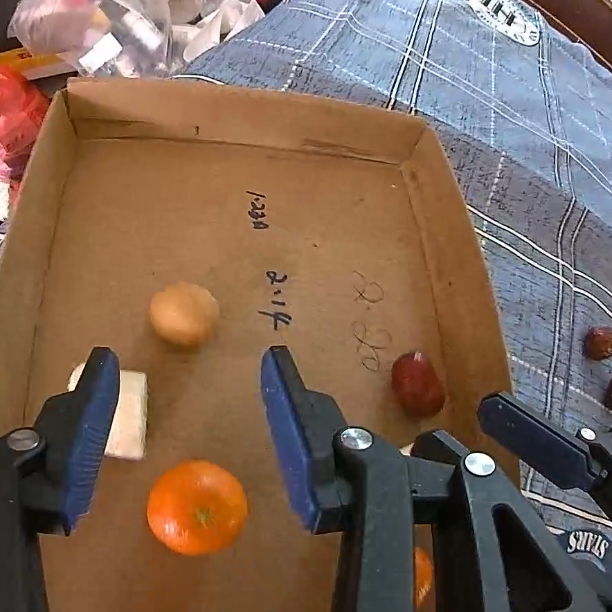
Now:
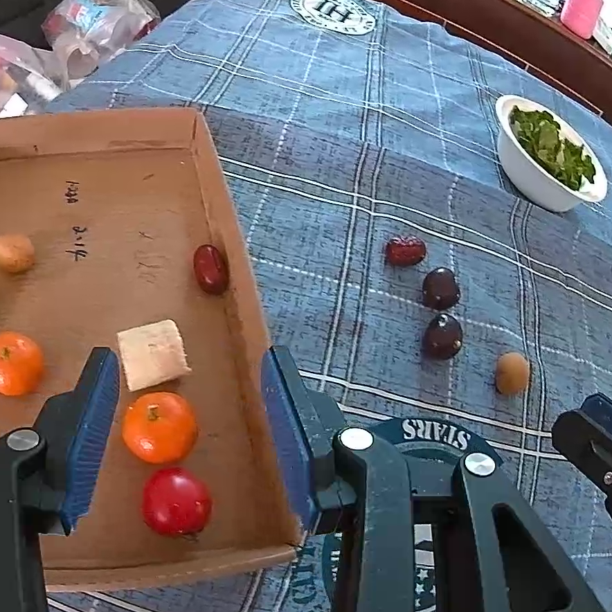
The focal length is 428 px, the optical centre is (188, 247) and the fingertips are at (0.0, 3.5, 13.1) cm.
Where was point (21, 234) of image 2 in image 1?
[195, 282]
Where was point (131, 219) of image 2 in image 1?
[344, 268]
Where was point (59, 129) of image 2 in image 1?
[232, 108]
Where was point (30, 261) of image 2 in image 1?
[209, 330]
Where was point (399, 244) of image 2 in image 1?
[600, 333]
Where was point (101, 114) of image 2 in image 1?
[294, 98]
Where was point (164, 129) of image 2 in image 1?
[377, 135]
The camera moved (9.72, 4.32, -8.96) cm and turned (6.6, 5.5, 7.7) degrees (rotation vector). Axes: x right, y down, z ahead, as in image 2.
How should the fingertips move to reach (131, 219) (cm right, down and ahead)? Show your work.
Same point in image 1: (344, 268)
Lens distortion: small
Corrected for the turn = (344, 268) rotated by (-6.6, -5.5, -7.7) degrees = (305, 298)
Disparity in x = 305 − 131 = 174 px
Pixels from centre = 305 − 188 = 117 px
Depth = (focal length × move right − pixels from centre × move ahead) ÷ disparity = (428 × 9.72 − 117 × (-8.96)) ÷ 174 = (4160.16 − (-1048.32)) ÷ 174 = 5208.48 ÷ 174 = 29.9 cm
Right of the camera = (x − centre x) × depth ÷ focal length = (131 − 188) × 29.9 ÷ 428 = -4.0 cm
Down from the camera = (y − centre y) × depth ÷ focal length = (219 − 247) × 29.9 ÷ 428 = -2.0 cm
Offset = (right, down, depth) − fingertips = (-4.0, -2.0, 29.9) − (0.0, 3.5, 13.1) = (-4.0, -5.5, 16.8) cm
Would closing now pinch that exact spot? no
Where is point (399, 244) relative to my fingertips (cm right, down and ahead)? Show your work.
Same point in image 1: (600, 333)
Lens distortion: too large to triangulate
Depth ≈ 27.0 cm
Right of the camera ≈ 14.6 cm
Down from the camera ≈ -0.3 cm
Offset = (right, down, depth) − fingertips = (14.6, -0.3, 27.0) − (0.0, 3.5, 13.1) = (14.6, -3.8, 13.9) cm
Would closing now pinch that exact spot? no
